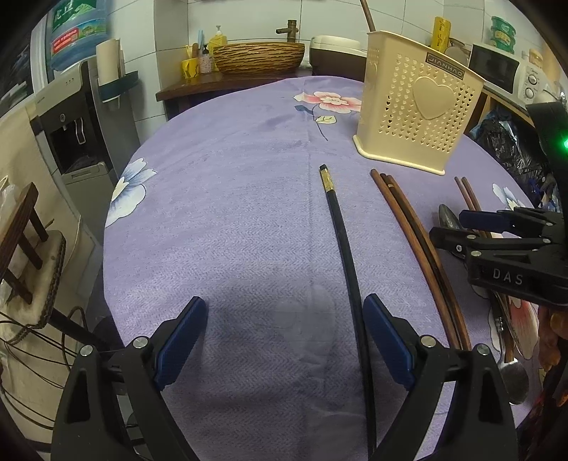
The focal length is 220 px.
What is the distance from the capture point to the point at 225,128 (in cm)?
26.7

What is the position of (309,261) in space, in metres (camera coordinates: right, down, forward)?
(0.016, 0.015, 0.141)

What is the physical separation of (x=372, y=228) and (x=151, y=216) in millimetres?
184

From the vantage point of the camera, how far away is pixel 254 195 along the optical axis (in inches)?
7.05

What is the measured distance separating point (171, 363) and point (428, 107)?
295 mm

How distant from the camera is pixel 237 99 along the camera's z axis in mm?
371

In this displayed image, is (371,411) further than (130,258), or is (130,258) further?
(130,258)

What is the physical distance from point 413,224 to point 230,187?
6.36 inches

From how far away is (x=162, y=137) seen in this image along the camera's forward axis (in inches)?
10.28

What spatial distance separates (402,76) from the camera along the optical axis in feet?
0.490

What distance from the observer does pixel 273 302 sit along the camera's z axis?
123mm

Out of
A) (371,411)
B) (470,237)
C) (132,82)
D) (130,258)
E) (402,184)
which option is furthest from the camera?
(132,82)

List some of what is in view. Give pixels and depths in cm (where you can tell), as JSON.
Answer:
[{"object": "black chopstick", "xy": [340, 227], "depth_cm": 16.0}, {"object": "wooden stool", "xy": [25, 227]}, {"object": "microwave", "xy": [497, 67]}, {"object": "wooden handle", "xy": [369, 17]}, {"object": "wicker basket", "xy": [258, 57], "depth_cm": 57.5}, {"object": "water dispenser", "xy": [71, 134]}]

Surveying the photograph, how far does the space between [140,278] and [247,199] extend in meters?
0.105

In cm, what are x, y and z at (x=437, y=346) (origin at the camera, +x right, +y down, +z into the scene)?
(6.0, 4.3, 6.2)

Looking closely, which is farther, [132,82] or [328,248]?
[132,82]

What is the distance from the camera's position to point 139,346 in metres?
0.063

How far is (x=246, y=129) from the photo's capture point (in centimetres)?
26.6
